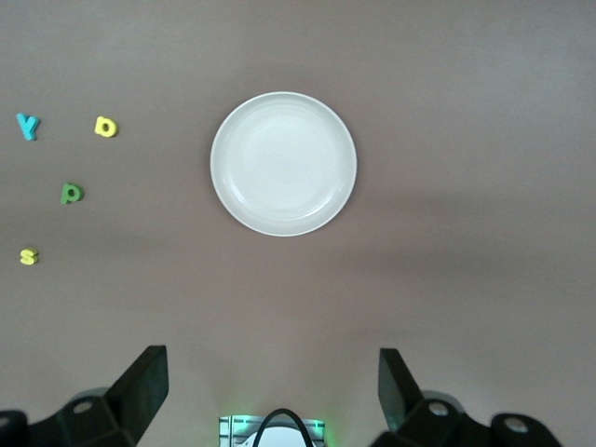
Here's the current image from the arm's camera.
Tell me the distance from the viewpoint to the beige plate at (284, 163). about 20.1 in
Check whether the end effector's approach axis comes within 2 in of the beige plate. Yes or no? no
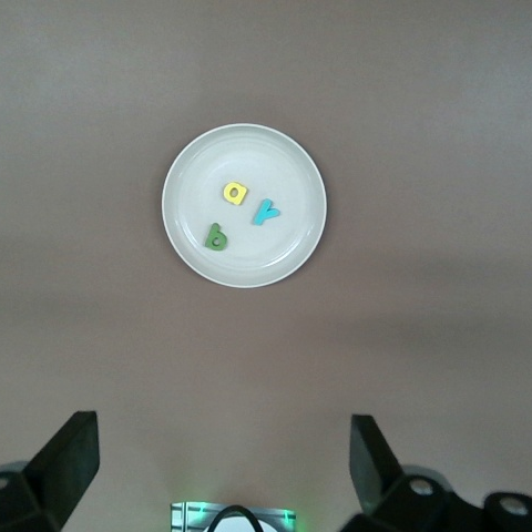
Tell me the distance from the viewpoint to the beige plate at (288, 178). about 20.7 in
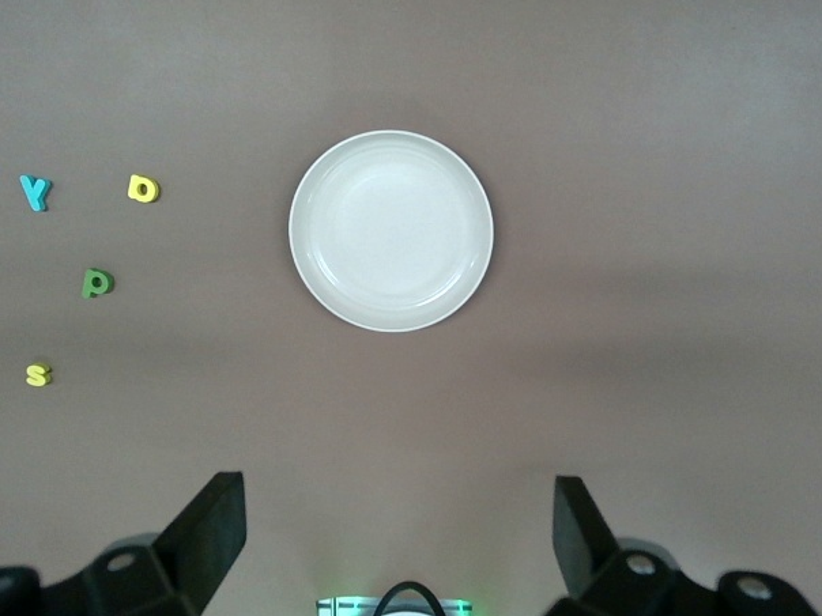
Tell me the distance from the viewpoint to the beige plate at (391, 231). about 21.0 in
